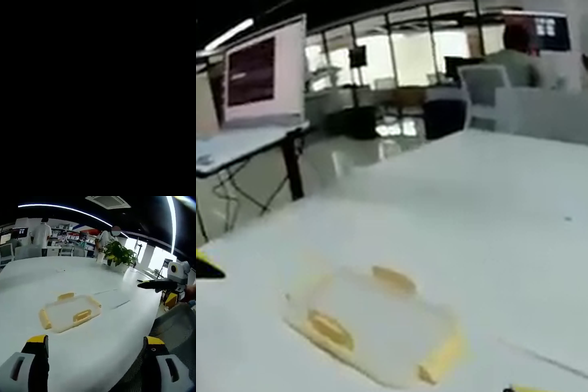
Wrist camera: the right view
| distant one of the monitor at (265,73), the point at (444,82) | the point at (444,82) |
| the point at (457,184) vs the point at (463,76) nearer camera | the point at (457,184) |
| camera-to-point at (458,229) distance | 512 mm |
